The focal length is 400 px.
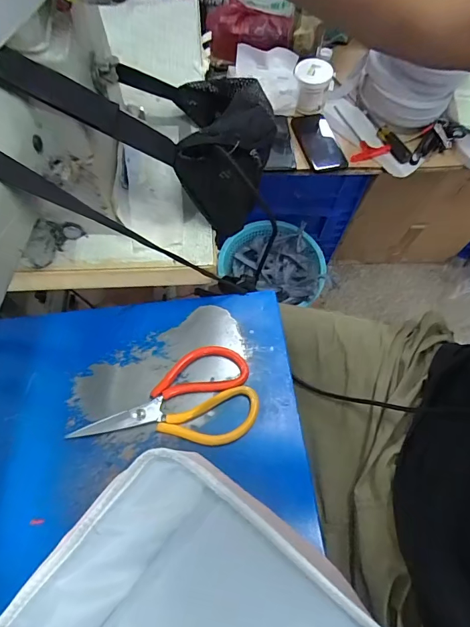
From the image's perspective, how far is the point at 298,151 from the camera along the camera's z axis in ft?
2.659

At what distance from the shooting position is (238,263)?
1063 millimetres

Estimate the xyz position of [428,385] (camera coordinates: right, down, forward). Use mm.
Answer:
(218, 81, 446)

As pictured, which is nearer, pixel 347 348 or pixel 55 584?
pixel 55 584

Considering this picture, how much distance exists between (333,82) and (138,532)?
0.949 metres

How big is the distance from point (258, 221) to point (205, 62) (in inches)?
19.82

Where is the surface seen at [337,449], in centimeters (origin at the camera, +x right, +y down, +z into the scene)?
(13.0, 17.4, 50.4)

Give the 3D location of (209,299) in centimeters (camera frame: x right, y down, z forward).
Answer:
(-3.1, -1.7, 47.9)

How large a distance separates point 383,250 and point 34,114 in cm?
112.0

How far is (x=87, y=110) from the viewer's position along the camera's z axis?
0.312 meters

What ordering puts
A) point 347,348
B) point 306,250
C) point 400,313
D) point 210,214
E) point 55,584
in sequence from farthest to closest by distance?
point 400,313, point 306,250, point 347,348, point 210,214, point 55,584

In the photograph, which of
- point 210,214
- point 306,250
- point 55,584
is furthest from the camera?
point 306,250

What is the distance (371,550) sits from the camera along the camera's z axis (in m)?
0.419

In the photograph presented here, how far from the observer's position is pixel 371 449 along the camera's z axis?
461mm

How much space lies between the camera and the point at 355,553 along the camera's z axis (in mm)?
427

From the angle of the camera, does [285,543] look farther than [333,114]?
No

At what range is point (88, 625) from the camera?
1.086ft

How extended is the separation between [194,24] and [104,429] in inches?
21.34

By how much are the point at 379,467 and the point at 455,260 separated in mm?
1038

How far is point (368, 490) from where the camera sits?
445mm

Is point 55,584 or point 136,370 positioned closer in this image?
point 55,584

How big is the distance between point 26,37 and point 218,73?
0.704 metres

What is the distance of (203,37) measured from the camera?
57.3cm
